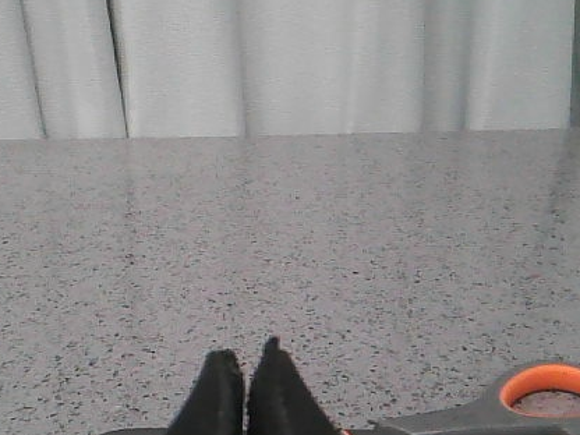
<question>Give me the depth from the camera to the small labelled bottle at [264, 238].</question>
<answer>This photo doesn't show any small labelled bottle.</answer>
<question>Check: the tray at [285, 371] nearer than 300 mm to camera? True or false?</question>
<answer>I can't find the tray in this picture.</answer>
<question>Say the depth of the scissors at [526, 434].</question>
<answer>It's 241 mm away.</answer>
